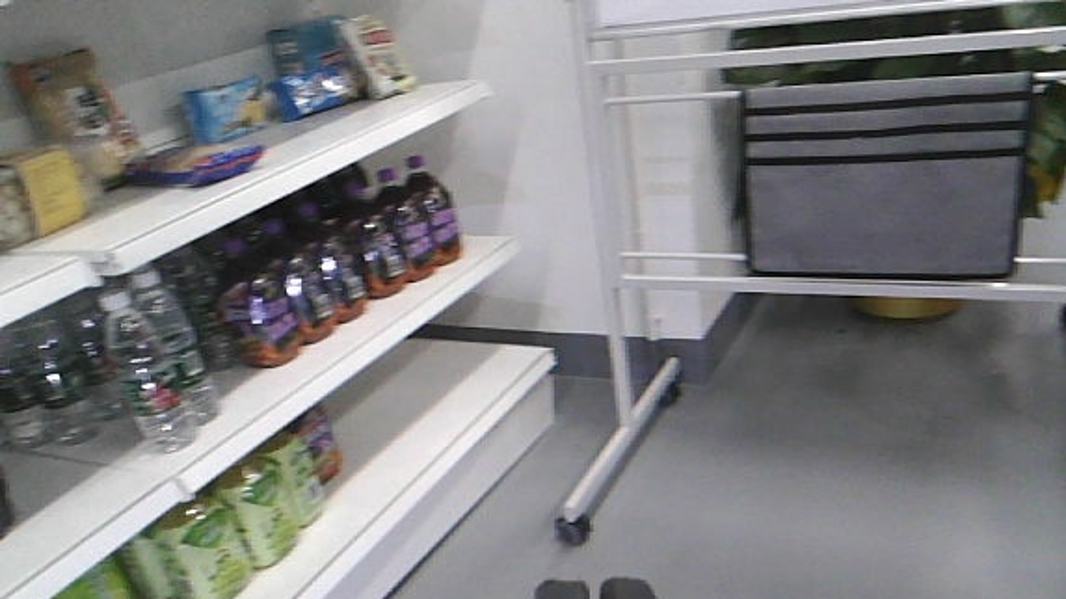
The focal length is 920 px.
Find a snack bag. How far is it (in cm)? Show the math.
Position in the image: (71, 106)
Edges: (43, 136), (113, 98)
Size in pixels = sqrt((113 - 43)^2 + (136 - 98)^2) = 80 px
True size ≈ 11.1 cm
Depth = focal length * true size / size in pixels = 920 * 11.1 / 80 = 127.7 cm
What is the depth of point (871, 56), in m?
1.29
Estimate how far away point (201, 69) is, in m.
1.58
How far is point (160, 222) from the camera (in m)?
1.14
